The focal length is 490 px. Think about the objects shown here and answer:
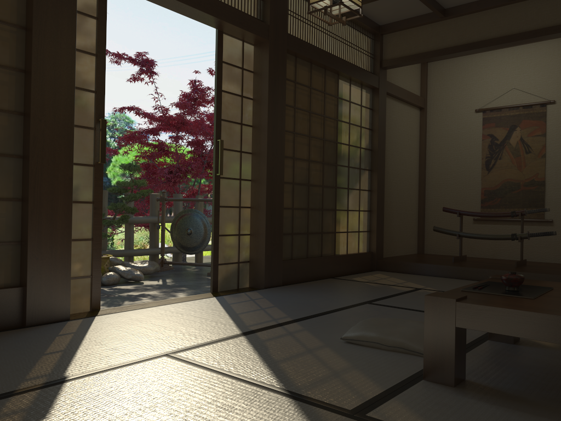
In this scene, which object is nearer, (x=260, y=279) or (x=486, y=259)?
(x=260, y=279)

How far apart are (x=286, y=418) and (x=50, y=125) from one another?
221 centimetres

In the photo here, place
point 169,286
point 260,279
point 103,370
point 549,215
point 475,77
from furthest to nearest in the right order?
1. point 475,77
2. point 549,215
3. point 169,286
4. point 260,279
5. point 103,370

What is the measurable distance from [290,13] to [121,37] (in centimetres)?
653

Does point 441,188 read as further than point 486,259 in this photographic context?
Yes

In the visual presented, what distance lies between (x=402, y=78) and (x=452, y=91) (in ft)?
2.57

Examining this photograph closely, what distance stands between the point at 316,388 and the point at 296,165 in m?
3.17

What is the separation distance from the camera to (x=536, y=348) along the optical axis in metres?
2.52

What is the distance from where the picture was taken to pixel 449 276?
536 centimetres

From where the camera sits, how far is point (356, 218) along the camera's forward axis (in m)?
5.74

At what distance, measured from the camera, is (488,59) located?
650cm

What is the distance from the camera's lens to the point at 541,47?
6093mm

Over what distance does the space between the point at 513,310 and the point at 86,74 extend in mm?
2900

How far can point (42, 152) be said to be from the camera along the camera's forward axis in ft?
9.29

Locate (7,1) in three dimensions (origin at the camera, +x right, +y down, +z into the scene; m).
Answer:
(-1.55, -1.19, 2.76)

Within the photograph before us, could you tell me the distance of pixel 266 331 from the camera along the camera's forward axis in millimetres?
2758

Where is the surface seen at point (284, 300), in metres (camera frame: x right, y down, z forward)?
(0.03, 0.70, 3.75)

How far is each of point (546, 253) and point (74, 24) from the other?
572cm

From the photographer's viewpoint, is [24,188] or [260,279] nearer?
[24,188]

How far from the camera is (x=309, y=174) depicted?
5.00 m

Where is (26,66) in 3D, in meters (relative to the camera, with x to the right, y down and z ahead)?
(-1.48, -0.84, 2.83)

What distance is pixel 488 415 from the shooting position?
1657mm

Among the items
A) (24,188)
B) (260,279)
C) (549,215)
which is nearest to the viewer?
(24,188)
